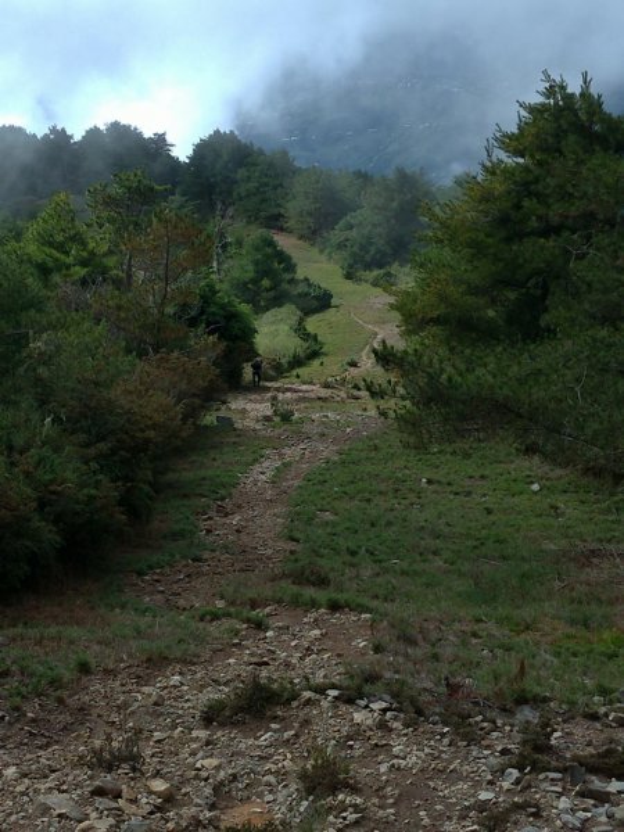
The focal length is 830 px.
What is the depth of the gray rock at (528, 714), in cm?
716.4
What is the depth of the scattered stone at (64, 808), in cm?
571.5
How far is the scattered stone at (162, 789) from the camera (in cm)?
606.6
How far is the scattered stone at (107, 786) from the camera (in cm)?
598.0
